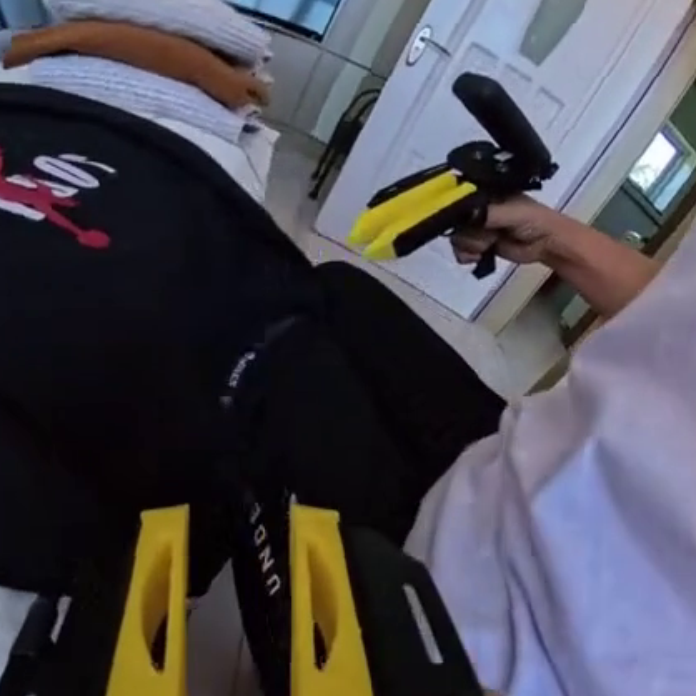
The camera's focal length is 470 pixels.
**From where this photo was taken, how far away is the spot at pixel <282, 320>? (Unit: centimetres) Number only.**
39.6

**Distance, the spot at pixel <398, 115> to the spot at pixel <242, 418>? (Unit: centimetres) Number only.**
190.1

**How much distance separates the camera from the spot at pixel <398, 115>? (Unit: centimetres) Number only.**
191.3

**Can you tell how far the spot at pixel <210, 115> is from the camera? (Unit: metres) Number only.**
0.575

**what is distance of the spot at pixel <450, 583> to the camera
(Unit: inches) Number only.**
8.3

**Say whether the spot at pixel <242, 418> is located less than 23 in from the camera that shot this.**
Yes.

